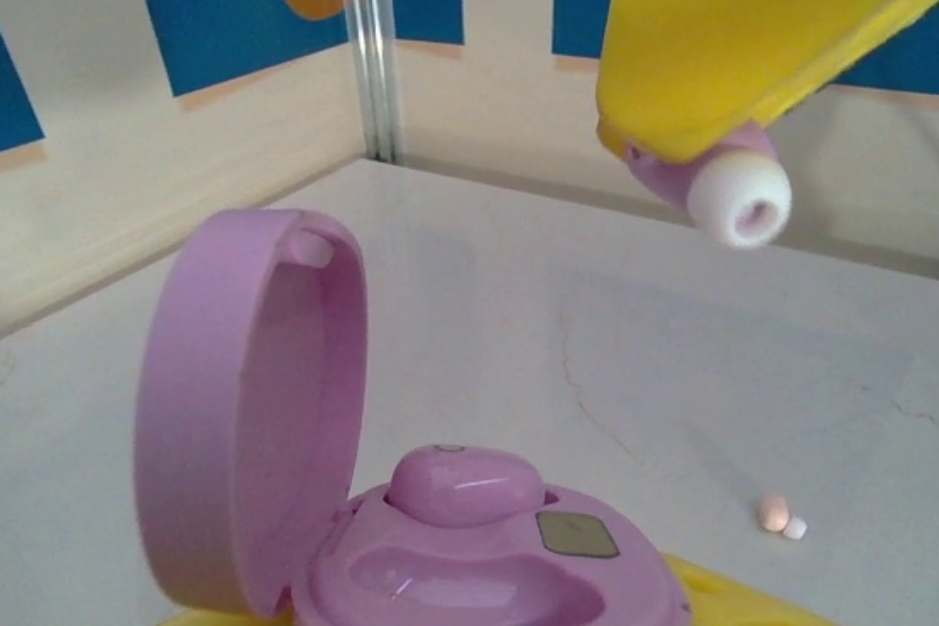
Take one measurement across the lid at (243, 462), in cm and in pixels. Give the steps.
Real size ≈ 3.6 cm
Edge pixels: (228, 611), (270, 212)
Size in pixels = √((270 - 228)² + (611 - 212)²) = 401 px
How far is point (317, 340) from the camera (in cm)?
9.1
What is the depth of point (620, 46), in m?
0.080
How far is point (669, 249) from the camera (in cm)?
61.1
